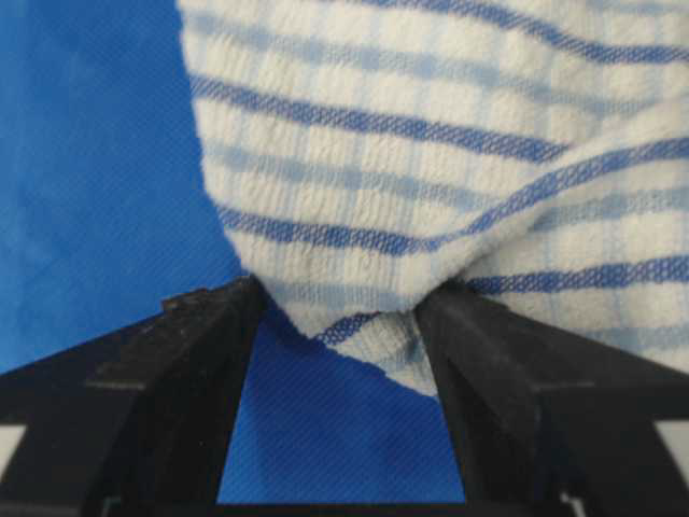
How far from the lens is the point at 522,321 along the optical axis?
0.12m

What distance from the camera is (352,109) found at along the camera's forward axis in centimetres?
15.4

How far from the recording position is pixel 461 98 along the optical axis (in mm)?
151

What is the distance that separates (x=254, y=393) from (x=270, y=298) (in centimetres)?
2.3

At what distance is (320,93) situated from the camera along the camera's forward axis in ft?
0.51

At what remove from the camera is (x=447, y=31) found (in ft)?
0.50

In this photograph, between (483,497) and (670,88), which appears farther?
(670,88)

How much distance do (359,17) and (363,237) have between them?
5.0 cm

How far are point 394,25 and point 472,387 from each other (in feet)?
0.27

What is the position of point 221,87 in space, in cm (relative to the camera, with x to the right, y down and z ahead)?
(-2.6, -4.0, 15.6)

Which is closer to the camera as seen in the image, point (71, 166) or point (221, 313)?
point (221, 313)

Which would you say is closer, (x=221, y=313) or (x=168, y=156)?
(x=221, y=313)

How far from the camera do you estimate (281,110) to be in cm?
15.4

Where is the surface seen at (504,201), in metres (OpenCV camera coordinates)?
(0.034, -0.014, 0.144)

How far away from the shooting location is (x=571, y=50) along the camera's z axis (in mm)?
153

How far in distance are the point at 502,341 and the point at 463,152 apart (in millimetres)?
56

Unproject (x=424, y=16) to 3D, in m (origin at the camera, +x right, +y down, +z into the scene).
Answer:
(0.019, -0.056, 0.155)

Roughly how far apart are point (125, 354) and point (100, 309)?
0.240ft

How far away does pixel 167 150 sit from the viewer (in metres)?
0.17

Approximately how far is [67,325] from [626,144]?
0.437 feet

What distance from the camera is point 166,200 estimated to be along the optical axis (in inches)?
6.72
